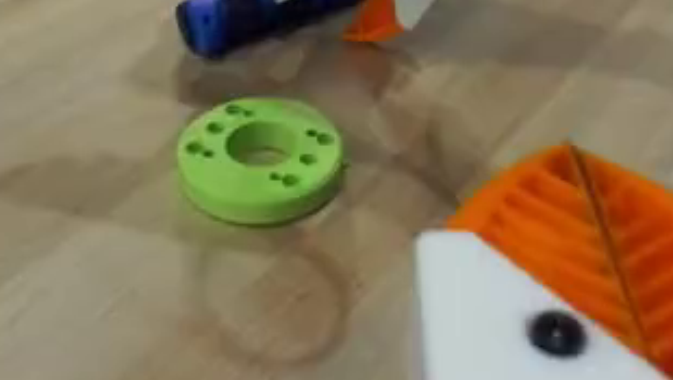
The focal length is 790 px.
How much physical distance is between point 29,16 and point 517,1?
357 millimetres

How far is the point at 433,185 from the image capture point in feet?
1.423

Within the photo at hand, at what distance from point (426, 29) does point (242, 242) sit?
0.244m

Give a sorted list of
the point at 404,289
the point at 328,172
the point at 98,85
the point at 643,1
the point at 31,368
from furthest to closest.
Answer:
the point at 643,1 → the point at 98,85 → the point at 328,172 → the point at 404,289 → the point at 31,368

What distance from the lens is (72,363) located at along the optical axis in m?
0.343

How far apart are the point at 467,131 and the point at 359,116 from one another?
6.7 centimetres

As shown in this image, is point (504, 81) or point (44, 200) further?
point (504, 81)

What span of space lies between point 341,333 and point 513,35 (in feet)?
0.965

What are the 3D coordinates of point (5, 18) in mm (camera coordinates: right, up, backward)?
(-228, 119, -553)

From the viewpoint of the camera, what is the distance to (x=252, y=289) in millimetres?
375

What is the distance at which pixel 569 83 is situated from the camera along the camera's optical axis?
514 mm

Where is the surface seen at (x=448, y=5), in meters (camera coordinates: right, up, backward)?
(0.085, 0.140, -0.589)

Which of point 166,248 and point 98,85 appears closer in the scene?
point 166,248

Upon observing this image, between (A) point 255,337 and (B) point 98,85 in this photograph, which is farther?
(B) point 98,85

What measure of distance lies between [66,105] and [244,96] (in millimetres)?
105

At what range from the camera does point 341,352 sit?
1.147 feet

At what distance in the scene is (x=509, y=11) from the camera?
586 millimetres

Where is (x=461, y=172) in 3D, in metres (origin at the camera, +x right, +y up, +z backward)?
(0.071, 0.010, -0.442)

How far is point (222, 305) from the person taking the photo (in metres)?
0.368

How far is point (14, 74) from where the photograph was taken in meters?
0.501

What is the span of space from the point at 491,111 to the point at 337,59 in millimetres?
110

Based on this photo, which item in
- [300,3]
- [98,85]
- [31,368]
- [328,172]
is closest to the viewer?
[31,368]

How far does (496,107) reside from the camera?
491mm
